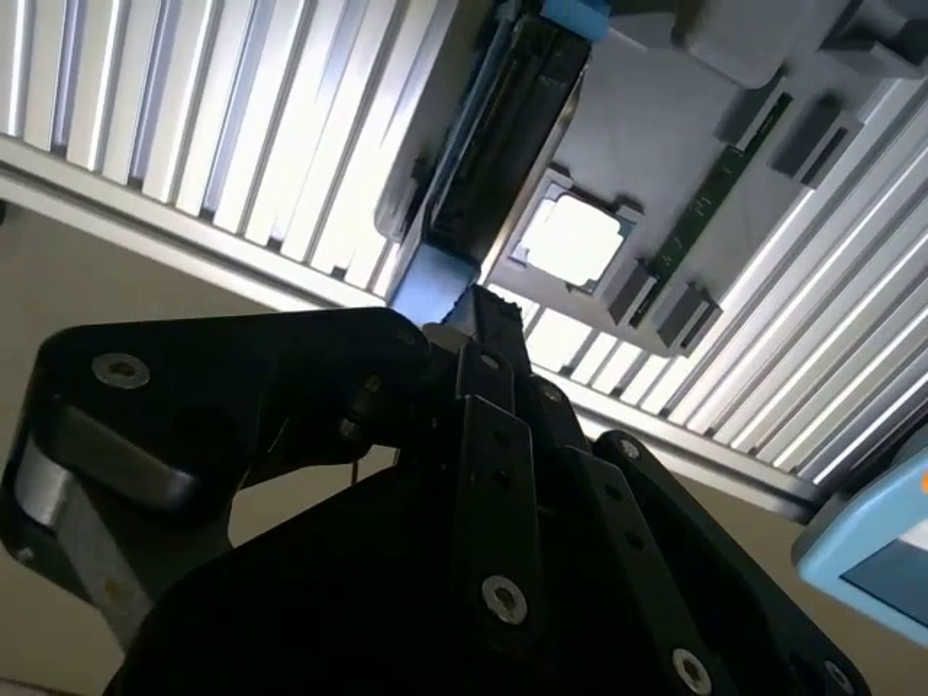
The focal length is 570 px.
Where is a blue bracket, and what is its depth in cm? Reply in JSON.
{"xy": [595, 21], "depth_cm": 13.5}
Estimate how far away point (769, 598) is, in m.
0.09
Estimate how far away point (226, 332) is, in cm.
8.7
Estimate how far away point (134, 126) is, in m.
0.30
